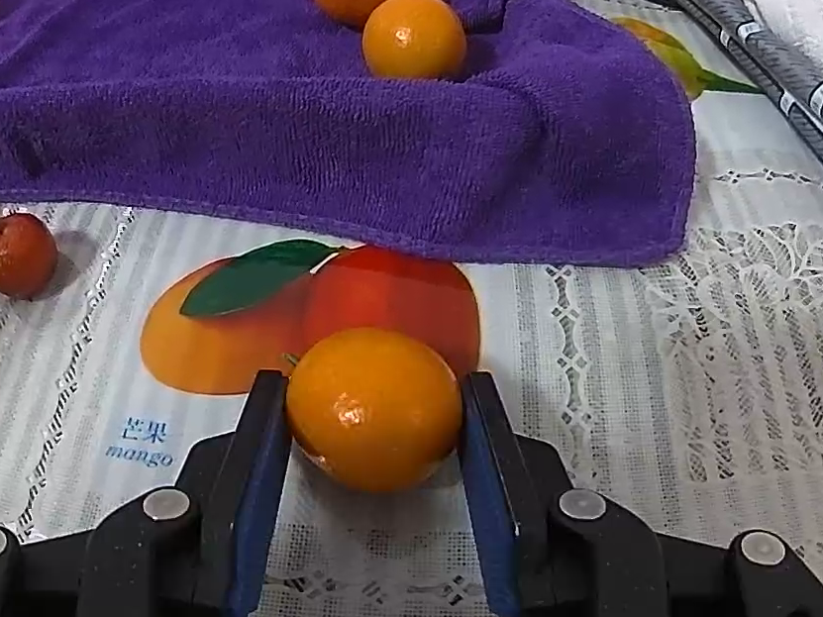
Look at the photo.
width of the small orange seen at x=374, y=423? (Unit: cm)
My estimate is 3.2 cm.
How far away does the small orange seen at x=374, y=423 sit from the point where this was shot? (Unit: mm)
It's 100 mm away.
